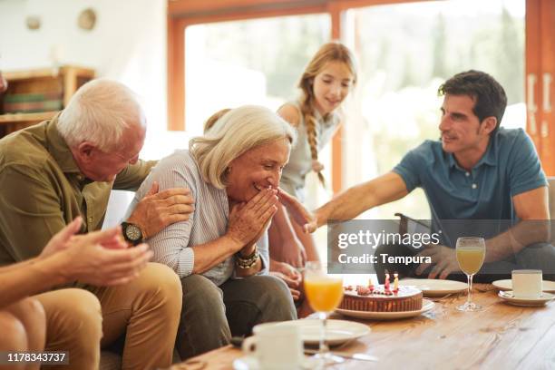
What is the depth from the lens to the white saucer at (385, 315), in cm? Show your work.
Opposite edges: (337, 314), (435, 303)
Real size across the view ≈ 25.7 cm
Size in pixels = sqrt((435 - 337)^2 + (314 - 303)^2) = 99 px
Focal length ≈ 690 px
Depth = focal length * real size / size in pixels = 690 * 25.7 / 99 = 179.1 cm
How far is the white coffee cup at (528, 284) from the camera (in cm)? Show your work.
Opposite edges: (512, 284), (542, 284)
Real size across the view ≈ 9.2 cm
Size in pixels = 542 - 512 = 30 px
Depth = focal length * real size / size in pixels = 690 * 9.2 / 30 = 211.6 cm
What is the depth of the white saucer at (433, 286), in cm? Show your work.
Opposite edges: (399, 283), (467, 285)
Real size across the view ≈ 22.3 cm
Size in pixels = sqrt((467 - 399)^2 + (285 - 283)^2) = 68 px
Depth = focal length * real size / size in pixels = 690 * 22.3 / 68 = 226.3 cm
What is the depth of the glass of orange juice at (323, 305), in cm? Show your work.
Opposite edges: (319, 262), (329, 364)
Real size across the view ≈ 21.4 cm
Size in pixels = sqrt((329 - 319)^2 + (364 - 262)^2) = 102 px
Depth = focal length * real size / size in pixels = 690 * 21.4 / 102 = 144.8 cm
